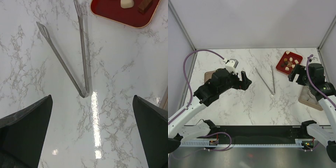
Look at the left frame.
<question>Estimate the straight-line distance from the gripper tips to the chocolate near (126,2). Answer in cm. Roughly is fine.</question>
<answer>31 cm.</answer>
